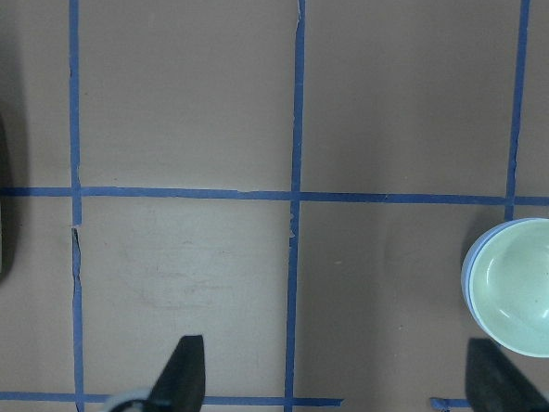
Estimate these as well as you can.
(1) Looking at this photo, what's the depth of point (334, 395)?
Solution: 50.0 cm.
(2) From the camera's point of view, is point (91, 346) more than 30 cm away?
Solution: Yep.
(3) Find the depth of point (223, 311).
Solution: 49.2 cm.
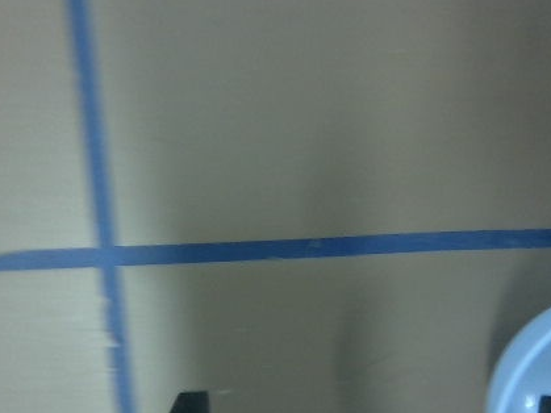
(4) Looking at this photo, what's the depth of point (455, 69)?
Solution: 29.3 cm.
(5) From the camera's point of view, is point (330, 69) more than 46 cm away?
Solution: Nope.
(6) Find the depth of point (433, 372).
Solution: 32.0 cm.
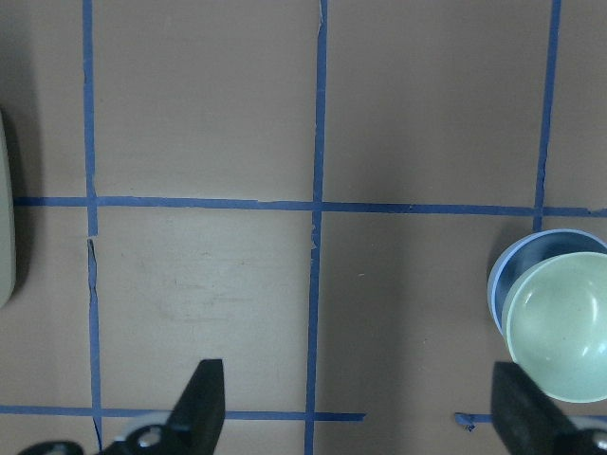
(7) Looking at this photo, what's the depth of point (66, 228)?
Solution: 47.8 cm.
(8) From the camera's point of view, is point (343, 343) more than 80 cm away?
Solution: Nope.
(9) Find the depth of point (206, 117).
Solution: 46.5 cm.
